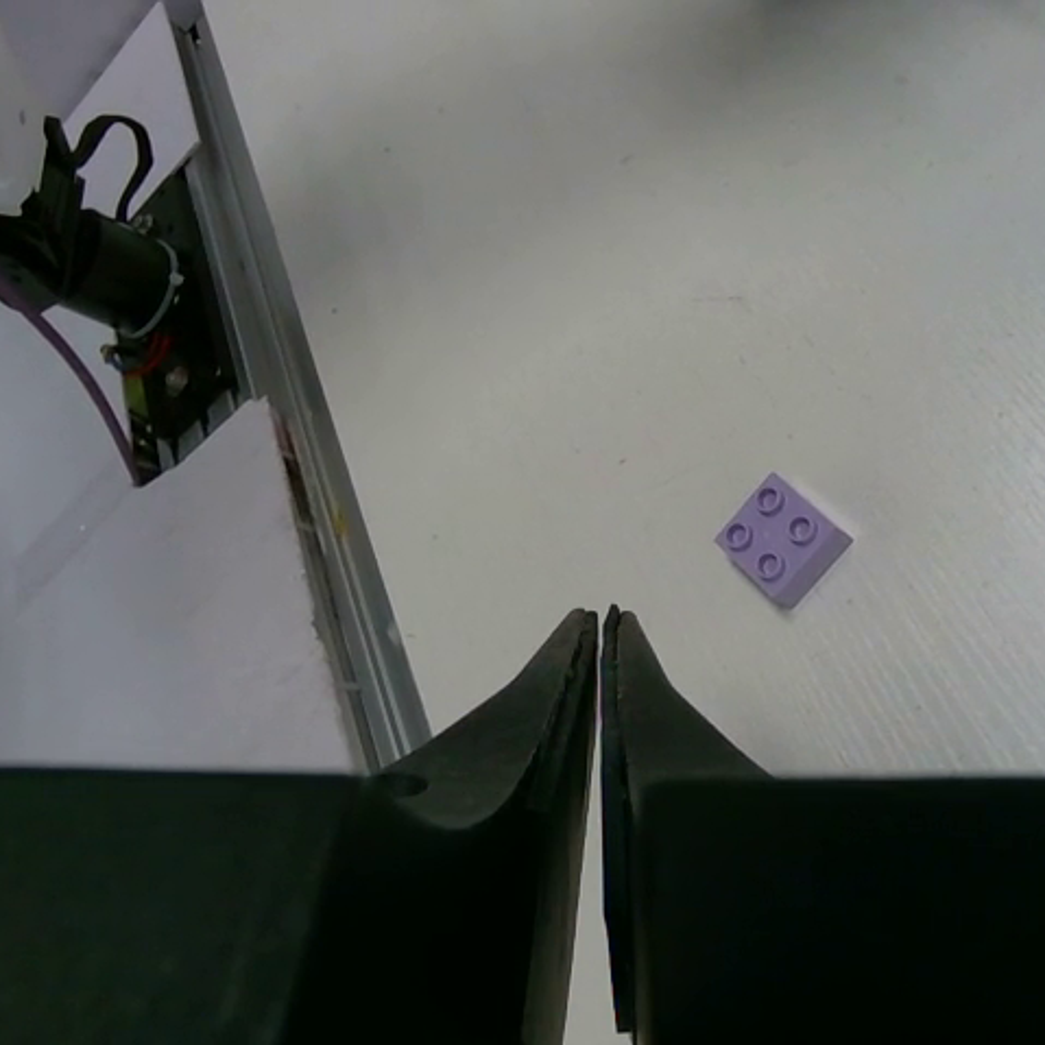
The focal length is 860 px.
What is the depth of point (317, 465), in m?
0.455
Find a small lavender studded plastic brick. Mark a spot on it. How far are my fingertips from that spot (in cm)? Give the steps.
Where the fingertips would meet: at (601, 631), depth ≈ 14.9 cm
Small lavender studded plastic brick: at (779, 539), depth ≈ 28.5 cm
Forward = object depth − fingertip depth = 28.5 − 14.9 = 13.6 cm
Right of the fingertips ≈ 5.4 cm
Down from the fingertips ≈ -1.5 cm
Straight-line distance = √(forward² + right² + down²) = √(13.6² + 5.4² + (-1.5)²) = 14.7 cm
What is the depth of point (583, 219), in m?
0.390
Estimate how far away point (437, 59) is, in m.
0.477
